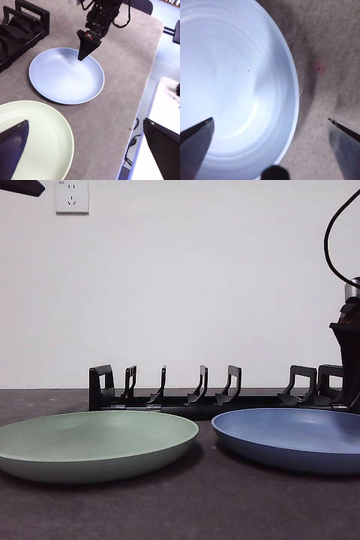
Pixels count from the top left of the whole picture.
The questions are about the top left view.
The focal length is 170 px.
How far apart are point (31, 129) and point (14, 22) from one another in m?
0.357

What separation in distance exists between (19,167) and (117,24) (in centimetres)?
60.8

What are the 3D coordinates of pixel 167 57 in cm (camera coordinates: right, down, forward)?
(89.1, -37.2, 198.1)

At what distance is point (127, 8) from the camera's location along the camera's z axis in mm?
796

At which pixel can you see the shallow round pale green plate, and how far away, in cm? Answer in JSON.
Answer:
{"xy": [48, 139], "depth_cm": 35.2}

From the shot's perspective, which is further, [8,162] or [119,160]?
[119,160]

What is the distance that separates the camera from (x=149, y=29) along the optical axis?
724 millimetres

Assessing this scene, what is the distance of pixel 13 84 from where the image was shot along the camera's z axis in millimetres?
420

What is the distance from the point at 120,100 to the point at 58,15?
16.02 inches

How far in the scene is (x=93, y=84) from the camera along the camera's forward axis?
1.557ft

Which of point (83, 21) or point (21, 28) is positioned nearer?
point (21, 28)

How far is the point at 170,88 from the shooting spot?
1.753ft

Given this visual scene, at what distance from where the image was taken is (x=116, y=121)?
42.2cm

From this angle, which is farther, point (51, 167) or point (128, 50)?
point (128, 50)

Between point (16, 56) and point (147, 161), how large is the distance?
0.419 m

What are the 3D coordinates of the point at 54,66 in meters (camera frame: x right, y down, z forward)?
(-0.101, -0.067, 0.482)

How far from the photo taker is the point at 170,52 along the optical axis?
6.755ft

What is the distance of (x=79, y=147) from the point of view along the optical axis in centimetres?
36.3
